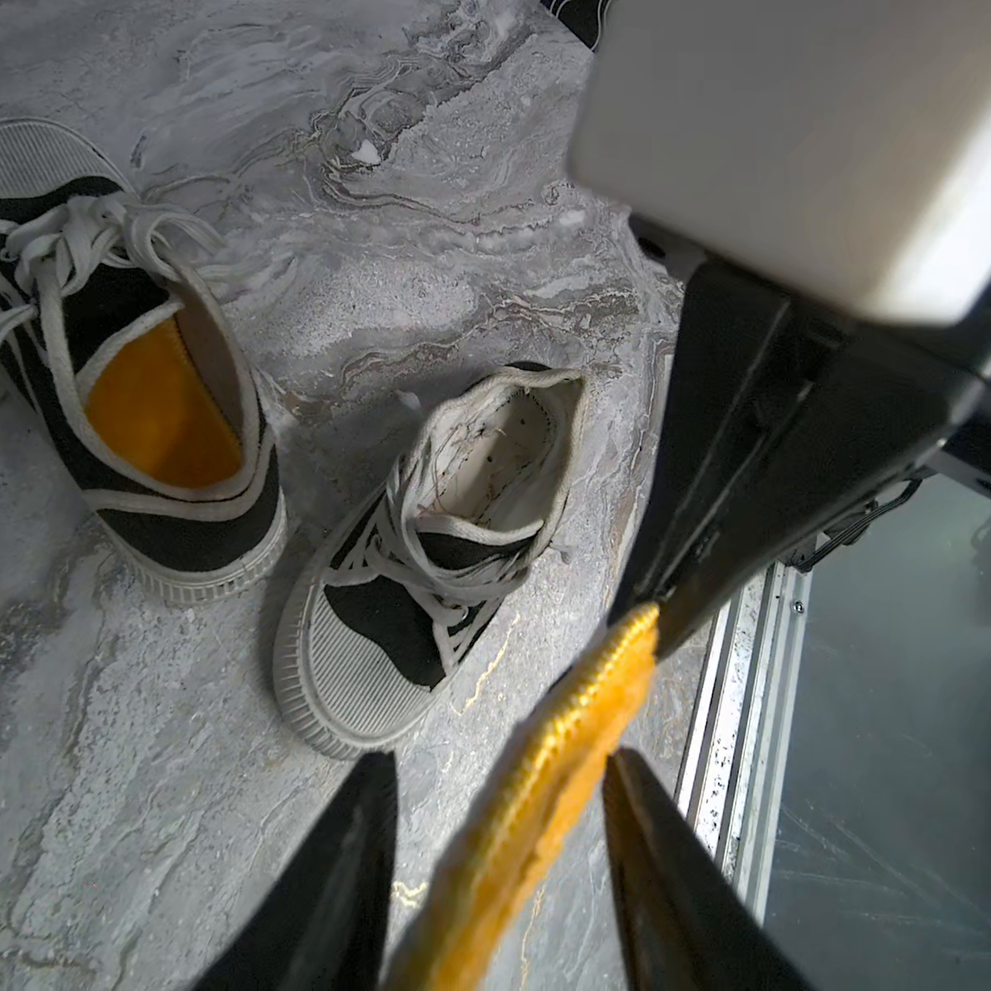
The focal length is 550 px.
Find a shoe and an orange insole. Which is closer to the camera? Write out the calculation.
Shoe: pixel (82, 301), depth ~ 23.8 cm
Orange insole: pixel (158, 421), depth ~ 26.5 cm
Comparison: 23.8 < 26.5
Closer: shoe
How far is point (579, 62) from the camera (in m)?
0.54
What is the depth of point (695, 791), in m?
0.38
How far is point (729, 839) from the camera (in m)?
0.38
